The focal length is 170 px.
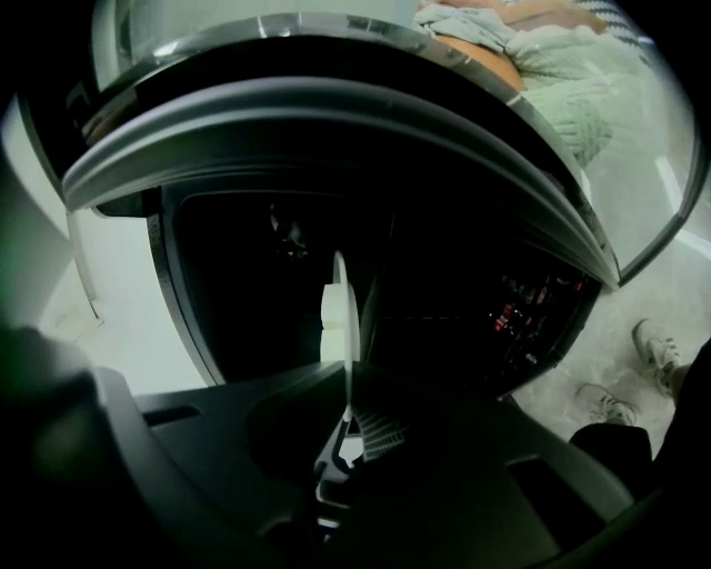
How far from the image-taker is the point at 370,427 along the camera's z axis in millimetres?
82

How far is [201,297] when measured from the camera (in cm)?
10.6

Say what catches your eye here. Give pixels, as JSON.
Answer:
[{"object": "plate", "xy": [340, 316]}]

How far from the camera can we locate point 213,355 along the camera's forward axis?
0.119 m
